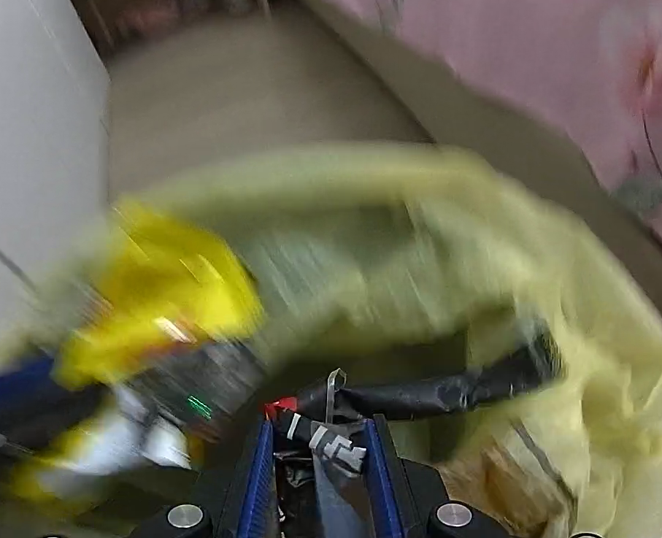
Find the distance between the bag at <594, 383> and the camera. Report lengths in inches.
Its depth is about 4.7 in.
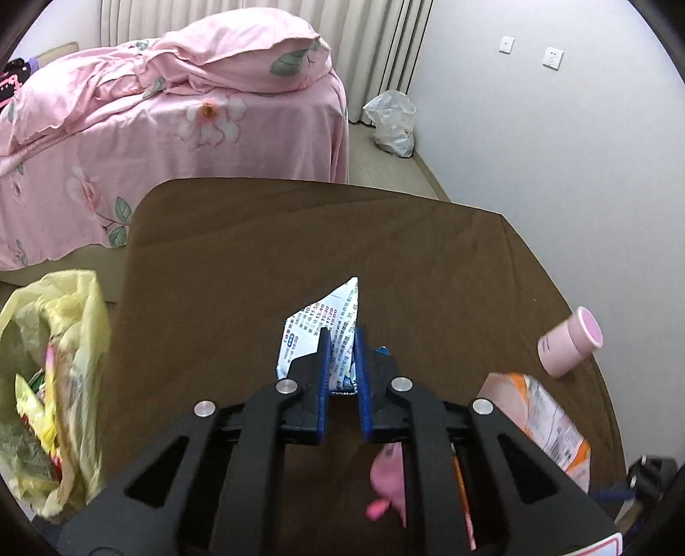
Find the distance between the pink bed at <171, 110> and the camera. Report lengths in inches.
Its depth is about 10.0 in.
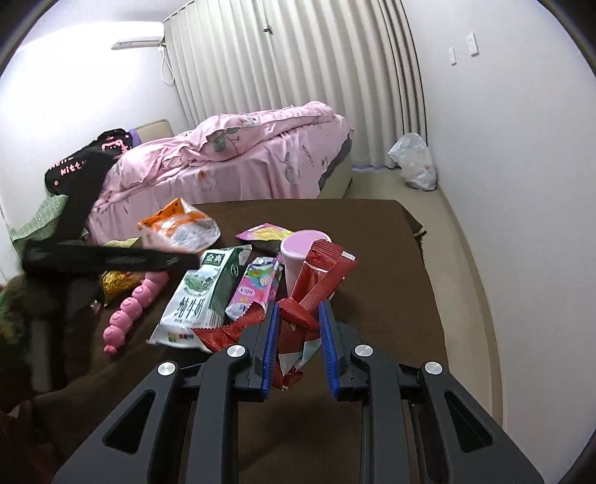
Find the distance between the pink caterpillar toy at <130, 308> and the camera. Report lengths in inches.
Its depth is about 8.9 in.
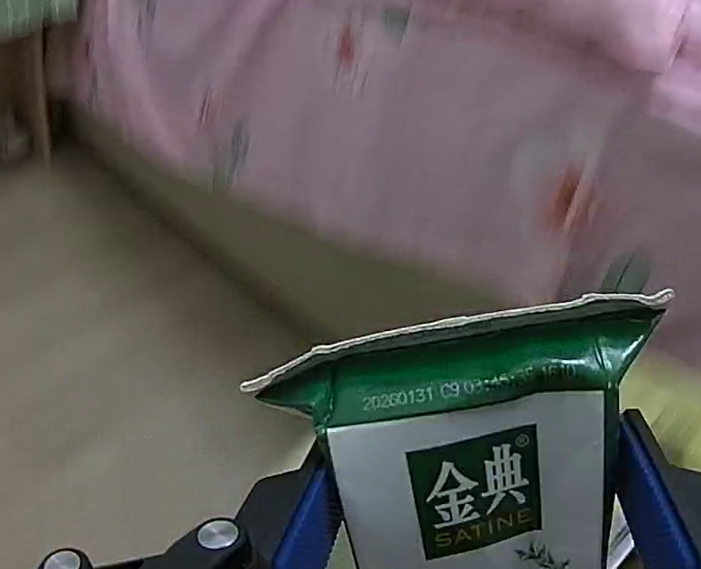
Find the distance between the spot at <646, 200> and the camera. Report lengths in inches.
Its depth is about 17.0 in.
